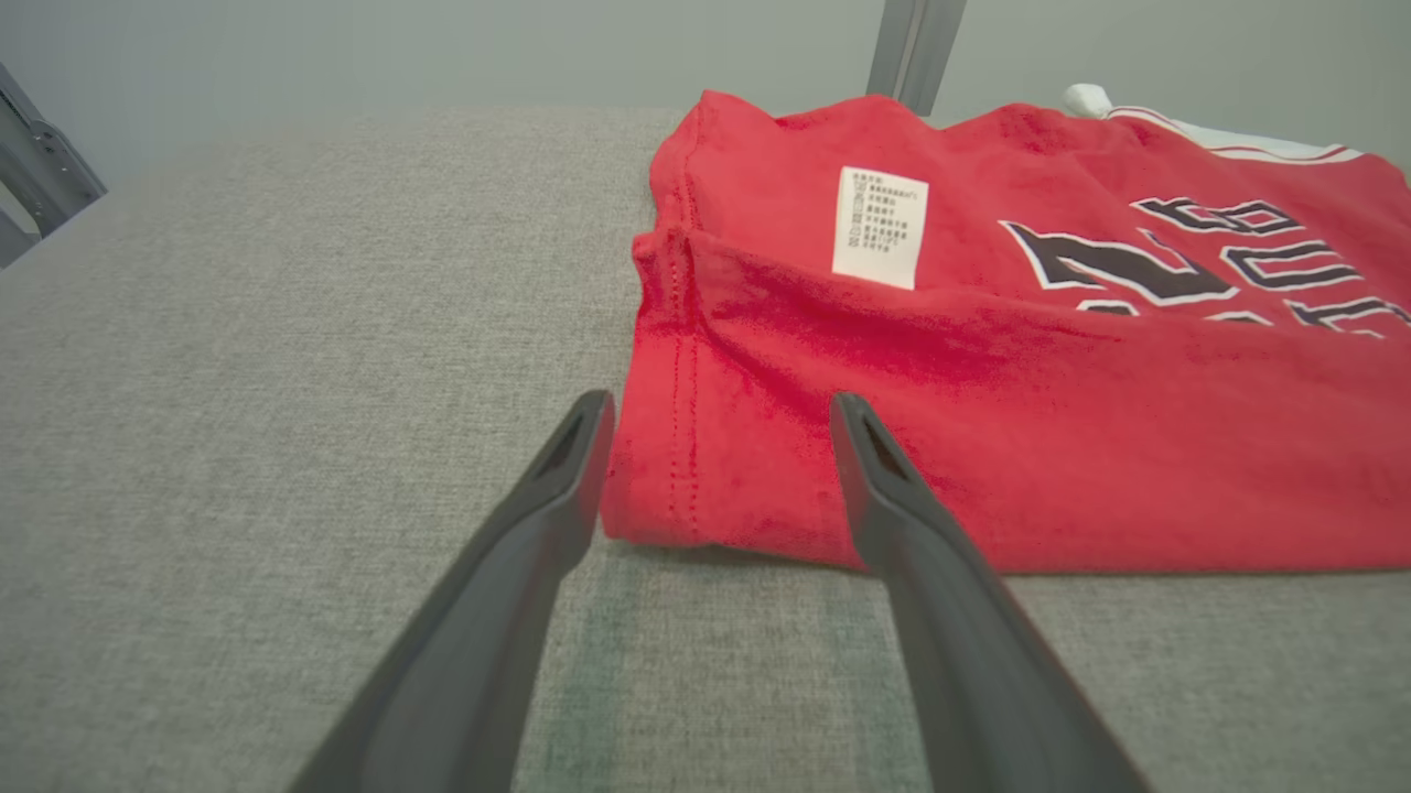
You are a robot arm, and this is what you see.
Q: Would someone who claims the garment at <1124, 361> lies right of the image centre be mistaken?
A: No.
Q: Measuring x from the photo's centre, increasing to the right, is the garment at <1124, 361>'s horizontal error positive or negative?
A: Positive.
